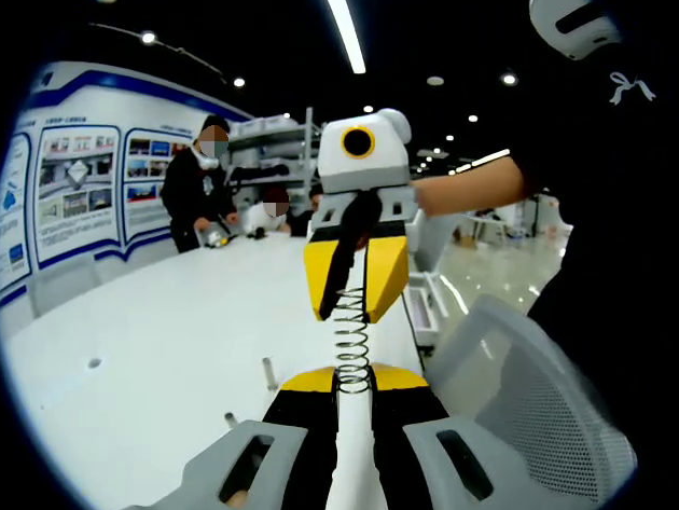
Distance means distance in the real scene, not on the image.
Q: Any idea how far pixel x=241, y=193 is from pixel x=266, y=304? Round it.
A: Roughly 2.4 metres
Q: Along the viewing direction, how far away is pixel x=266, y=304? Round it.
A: Roughly 0.6 metres
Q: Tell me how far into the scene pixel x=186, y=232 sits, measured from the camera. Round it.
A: Roughly 1.2 metres
